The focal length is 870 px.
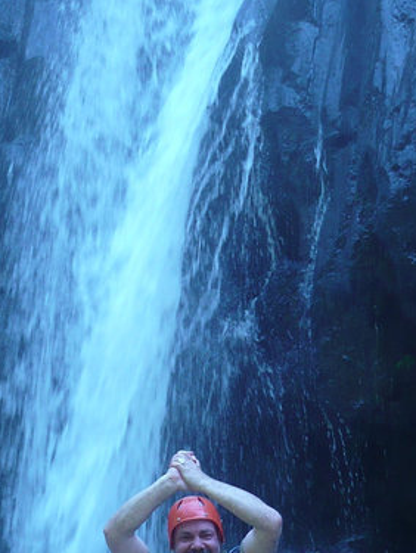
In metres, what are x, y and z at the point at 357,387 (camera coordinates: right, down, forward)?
(1.39, 1.03, 8.05)

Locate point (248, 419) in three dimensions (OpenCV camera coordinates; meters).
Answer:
(0.41, 1.46, 8.80)

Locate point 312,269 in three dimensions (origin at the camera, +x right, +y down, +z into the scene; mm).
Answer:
(1030, -70, 8653)

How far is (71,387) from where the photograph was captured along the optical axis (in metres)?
10.3

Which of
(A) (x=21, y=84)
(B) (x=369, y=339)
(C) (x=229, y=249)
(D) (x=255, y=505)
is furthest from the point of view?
(A) (x=21, y=84)

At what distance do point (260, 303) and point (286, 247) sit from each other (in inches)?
25.2

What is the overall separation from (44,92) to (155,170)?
2300mm

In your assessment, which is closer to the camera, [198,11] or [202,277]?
[202,277]

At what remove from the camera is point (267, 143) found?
9411 mm

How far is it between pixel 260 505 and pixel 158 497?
414 millimetres

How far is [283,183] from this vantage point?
9.17m

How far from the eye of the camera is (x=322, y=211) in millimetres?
8723

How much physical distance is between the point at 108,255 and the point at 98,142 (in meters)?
2.08

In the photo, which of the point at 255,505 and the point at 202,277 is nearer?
the point at 255,505

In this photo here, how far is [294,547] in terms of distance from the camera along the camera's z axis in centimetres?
830

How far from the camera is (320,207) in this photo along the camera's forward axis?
28.7ft

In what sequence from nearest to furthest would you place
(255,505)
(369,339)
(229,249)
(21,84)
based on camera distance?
(255,505) < (369,339) < (229,249) < (21,84)

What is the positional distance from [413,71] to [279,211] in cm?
190

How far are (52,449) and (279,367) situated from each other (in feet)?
10.1

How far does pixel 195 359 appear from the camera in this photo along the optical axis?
9.40 m

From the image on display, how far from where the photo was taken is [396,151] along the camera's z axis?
321 inches

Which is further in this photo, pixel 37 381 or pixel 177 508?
pixel 37 381

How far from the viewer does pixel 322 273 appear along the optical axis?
8.48 meters
